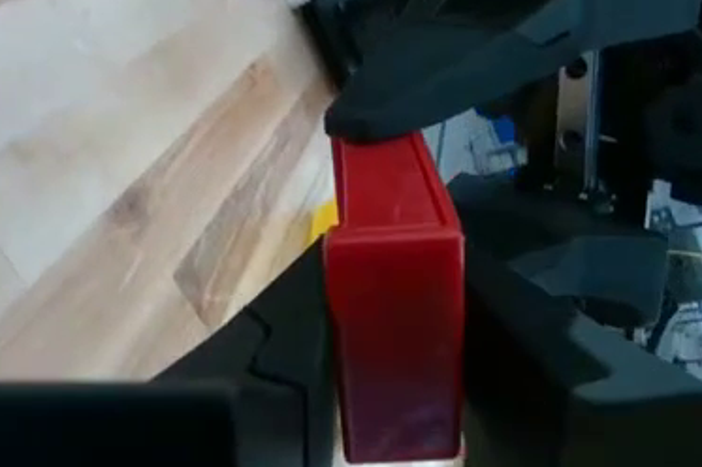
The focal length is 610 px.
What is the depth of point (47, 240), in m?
0.221
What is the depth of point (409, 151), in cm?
10.0
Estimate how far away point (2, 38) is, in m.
0.228
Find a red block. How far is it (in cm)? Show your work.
Position in the image: (394, 245)
Edge pixels: (327, 300), (463, 295)
Apparent size = √((463 − 327)² + (300 − 295)²) = 136 px
Actual size ≈ 1.7 cm
Distance from the camera = focal length × actual size ÷ apparent size = 610 × 1.7 ÷ 136 = 7.6 cm
